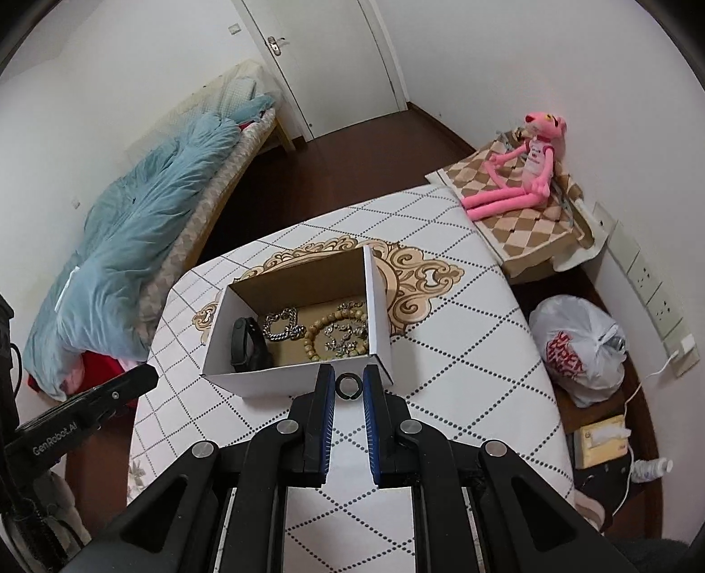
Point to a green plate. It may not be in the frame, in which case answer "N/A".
N/A

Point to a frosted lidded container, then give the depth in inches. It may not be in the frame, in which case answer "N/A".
N/A

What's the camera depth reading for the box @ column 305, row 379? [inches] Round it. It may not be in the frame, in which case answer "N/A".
The box @ column 305, row 379 is at a depth of 9 in.

